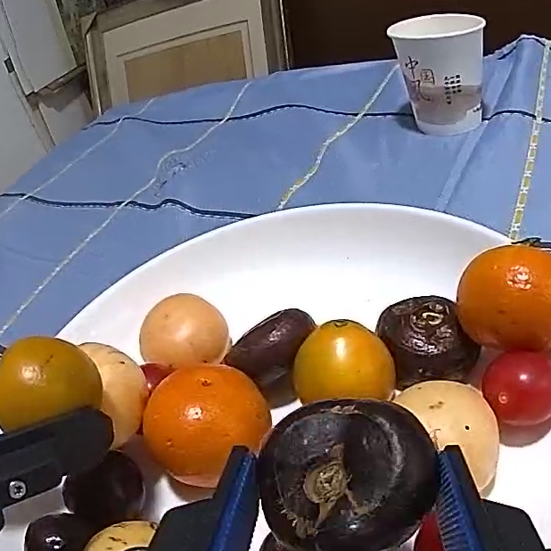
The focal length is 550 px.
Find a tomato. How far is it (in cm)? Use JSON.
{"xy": [521, 384], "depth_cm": 18.1}
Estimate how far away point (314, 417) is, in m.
0.122
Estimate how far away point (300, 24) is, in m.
1.183
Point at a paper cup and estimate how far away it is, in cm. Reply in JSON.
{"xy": [441, 46], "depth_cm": 34.8}
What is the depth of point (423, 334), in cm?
21.2
